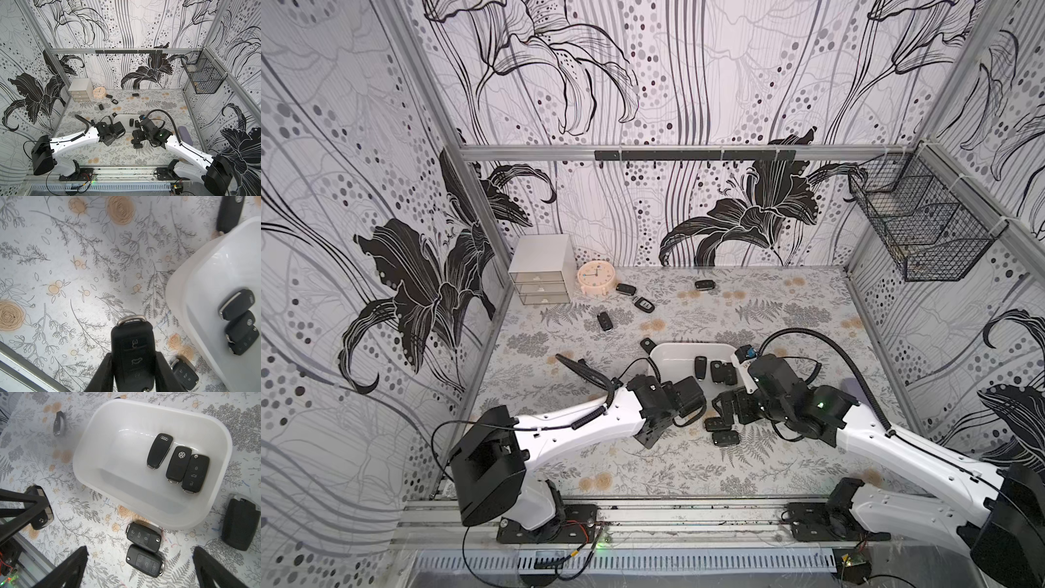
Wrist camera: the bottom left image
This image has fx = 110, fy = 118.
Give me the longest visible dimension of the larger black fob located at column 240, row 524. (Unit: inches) It comes to about 2.9 in.
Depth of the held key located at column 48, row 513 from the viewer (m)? Approximately 0.172 m.
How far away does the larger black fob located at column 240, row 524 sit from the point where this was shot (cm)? Looks like 16.7 cm.
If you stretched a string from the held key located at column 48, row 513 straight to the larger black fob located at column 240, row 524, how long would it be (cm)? Best guess: 29.7 cm.
